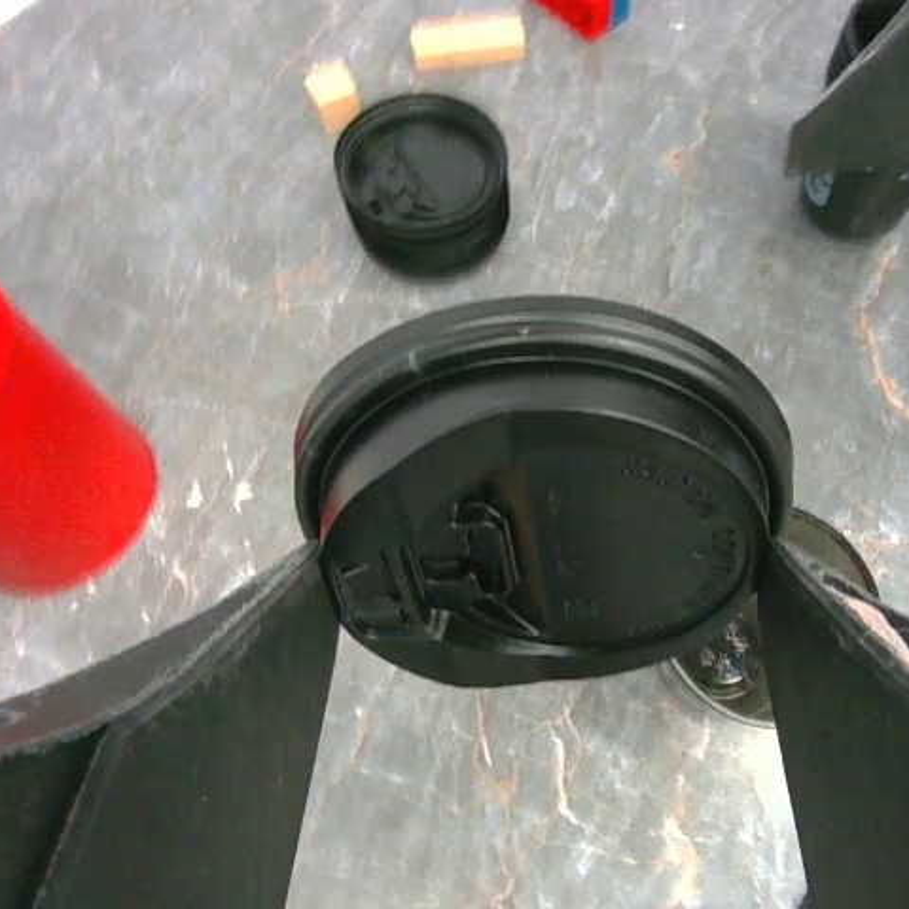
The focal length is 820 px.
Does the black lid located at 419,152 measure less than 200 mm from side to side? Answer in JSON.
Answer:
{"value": true}
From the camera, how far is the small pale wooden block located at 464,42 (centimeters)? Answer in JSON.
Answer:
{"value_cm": 54.1}
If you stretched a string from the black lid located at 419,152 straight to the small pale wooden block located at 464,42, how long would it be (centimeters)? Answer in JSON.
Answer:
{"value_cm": 14.2}
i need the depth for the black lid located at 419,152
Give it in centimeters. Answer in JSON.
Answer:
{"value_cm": 45.0}
